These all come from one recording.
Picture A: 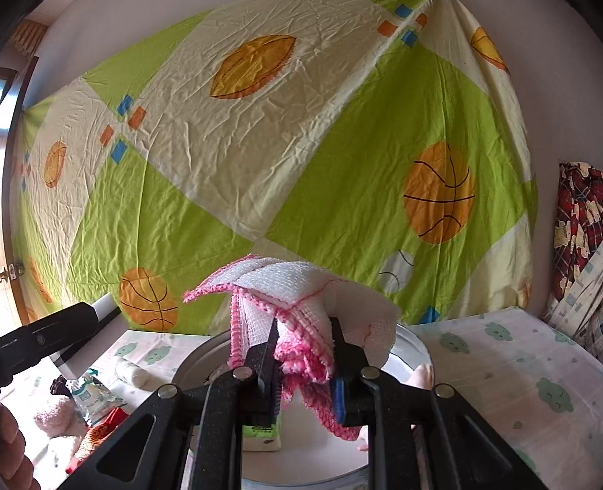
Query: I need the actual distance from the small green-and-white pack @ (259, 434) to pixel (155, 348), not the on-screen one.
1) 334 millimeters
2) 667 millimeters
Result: 1
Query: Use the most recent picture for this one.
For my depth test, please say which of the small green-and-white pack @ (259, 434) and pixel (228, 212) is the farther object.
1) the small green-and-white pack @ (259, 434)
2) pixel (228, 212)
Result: 2
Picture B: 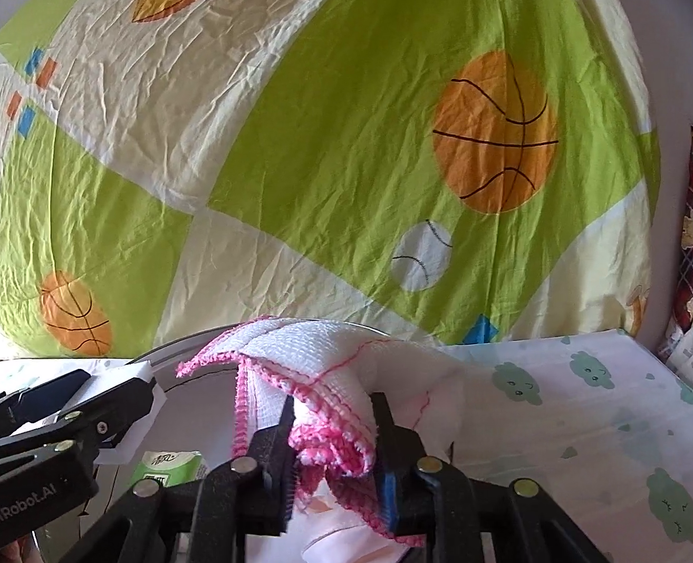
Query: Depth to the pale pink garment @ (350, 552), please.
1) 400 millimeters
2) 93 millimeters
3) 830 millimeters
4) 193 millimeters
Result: 2
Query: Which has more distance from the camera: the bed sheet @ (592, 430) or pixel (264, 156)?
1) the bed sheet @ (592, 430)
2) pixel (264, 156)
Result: 2
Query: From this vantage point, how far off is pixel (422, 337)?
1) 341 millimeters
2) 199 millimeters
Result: 1
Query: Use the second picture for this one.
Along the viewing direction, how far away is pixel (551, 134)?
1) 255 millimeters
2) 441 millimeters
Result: 1
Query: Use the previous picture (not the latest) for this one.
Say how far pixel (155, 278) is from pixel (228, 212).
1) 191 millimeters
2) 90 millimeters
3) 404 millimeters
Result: 1
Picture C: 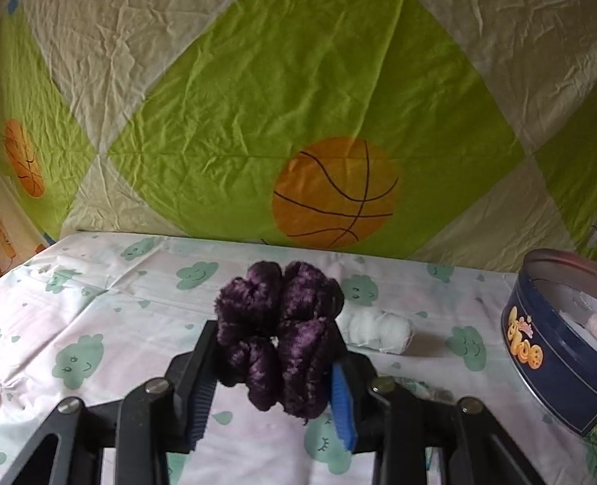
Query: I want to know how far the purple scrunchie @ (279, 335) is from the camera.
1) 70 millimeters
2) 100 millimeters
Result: 2
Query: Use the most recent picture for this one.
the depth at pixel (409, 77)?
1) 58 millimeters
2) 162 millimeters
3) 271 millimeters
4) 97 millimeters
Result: 3
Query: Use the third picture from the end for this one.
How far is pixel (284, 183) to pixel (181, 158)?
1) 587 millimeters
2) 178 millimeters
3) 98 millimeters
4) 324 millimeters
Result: 2
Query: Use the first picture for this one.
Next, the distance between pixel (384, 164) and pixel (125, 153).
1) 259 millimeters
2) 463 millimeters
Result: 2
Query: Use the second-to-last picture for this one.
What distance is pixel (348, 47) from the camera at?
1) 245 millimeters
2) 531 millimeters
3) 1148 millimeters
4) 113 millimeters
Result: 1
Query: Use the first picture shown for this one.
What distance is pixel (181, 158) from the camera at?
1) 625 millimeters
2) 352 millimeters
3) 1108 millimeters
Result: 2
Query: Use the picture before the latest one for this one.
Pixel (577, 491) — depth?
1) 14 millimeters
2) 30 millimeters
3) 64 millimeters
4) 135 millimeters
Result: 4
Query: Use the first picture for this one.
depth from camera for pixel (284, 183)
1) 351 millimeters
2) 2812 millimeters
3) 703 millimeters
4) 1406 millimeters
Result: 1
